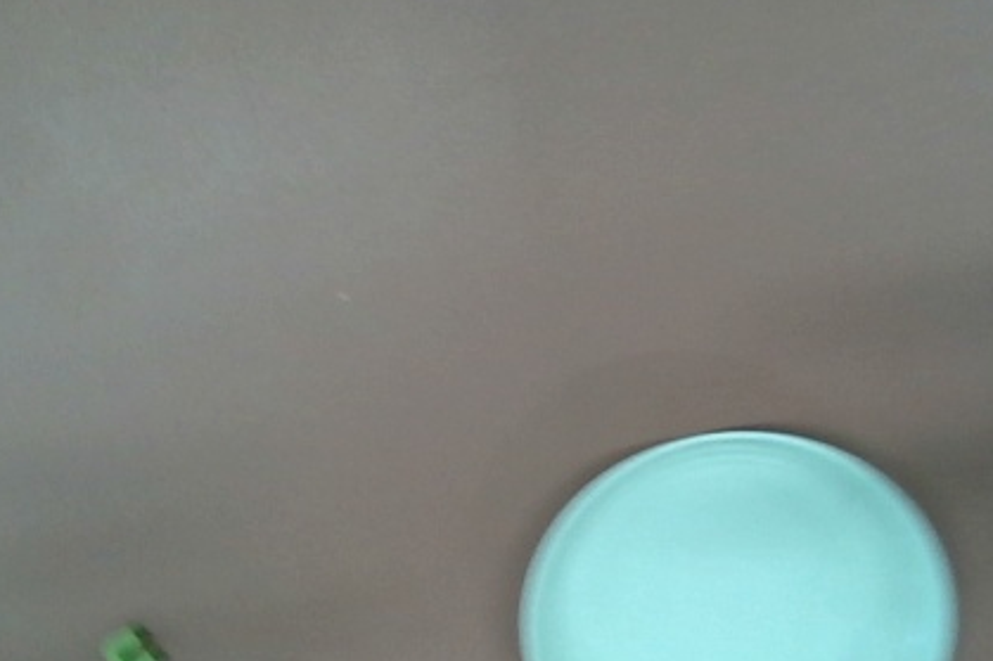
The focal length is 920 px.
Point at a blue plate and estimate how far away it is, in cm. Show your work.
Location: (738, 610)
Opposite edges: (522, 621), (953, 621)
Apparent size = 953 - 522 = 431 px
True size ≈ 20.0 cm
Distance from the camera = focal length × true size / apparent size = 920 × 20.0 / 431 = 42.7 cm
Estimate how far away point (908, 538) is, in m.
0.417
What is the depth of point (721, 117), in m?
0.387
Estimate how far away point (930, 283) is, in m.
0.401
